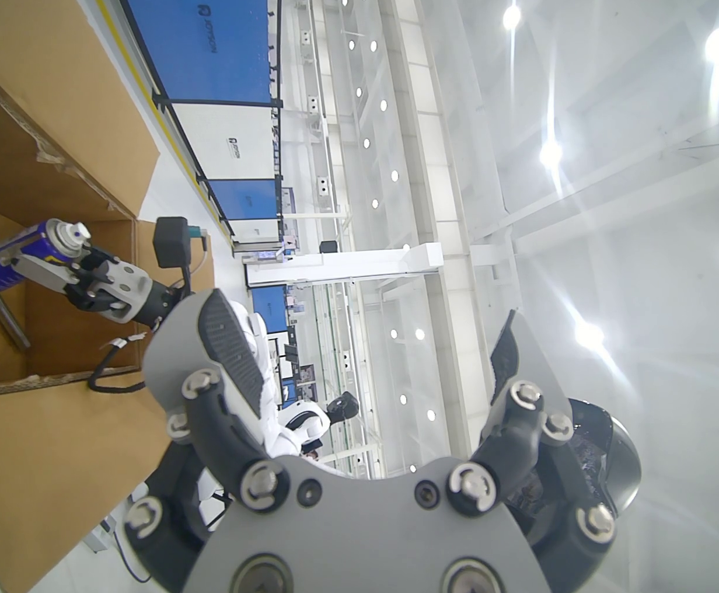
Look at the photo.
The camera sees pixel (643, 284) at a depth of 3025 millimetres.
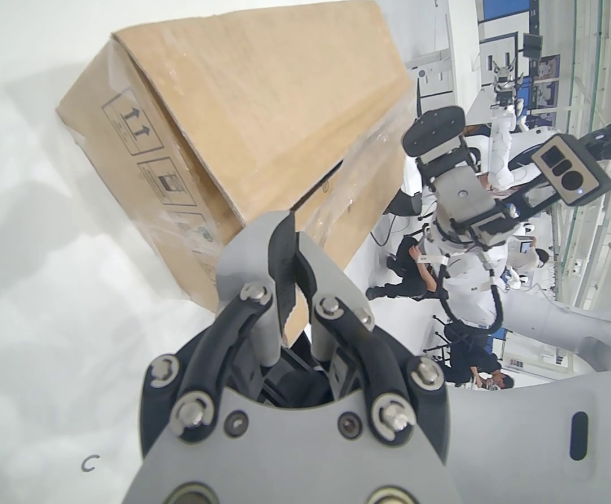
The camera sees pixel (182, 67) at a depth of 128 millimetres.
